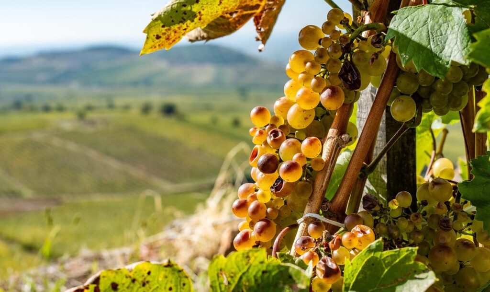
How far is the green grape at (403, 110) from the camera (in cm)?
40.2
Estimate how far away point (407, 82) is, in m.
0.399
